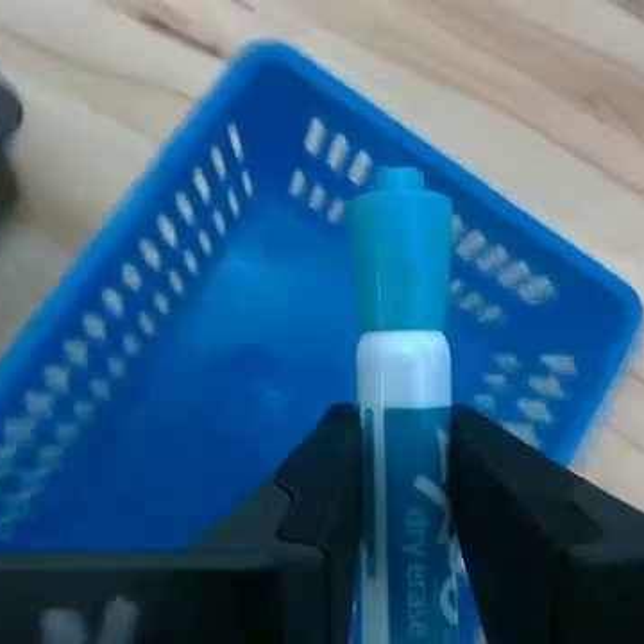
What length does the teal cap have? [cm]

2.6

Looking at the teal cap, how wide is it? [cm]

1.6

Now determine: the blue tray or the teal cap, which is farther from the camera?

blue tray

